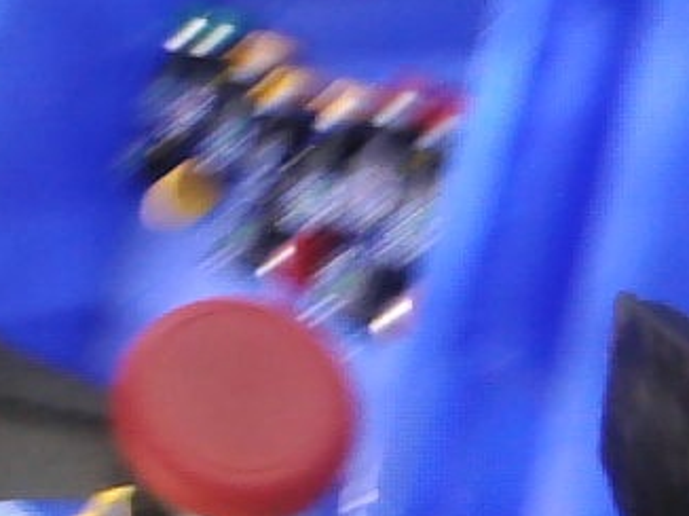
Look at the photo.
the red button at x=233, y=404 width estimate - 37 mm.
